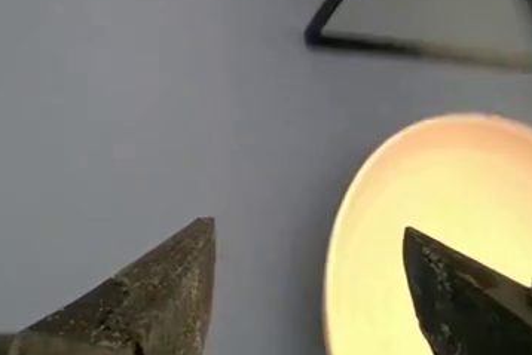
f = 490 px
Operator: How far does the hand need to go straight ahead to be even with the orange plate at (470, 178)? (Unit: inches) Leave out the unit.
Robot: 5.0
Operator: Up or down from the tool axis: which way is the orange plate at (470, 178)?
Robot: down
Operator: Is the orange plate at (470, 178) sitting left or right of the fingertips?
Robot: right
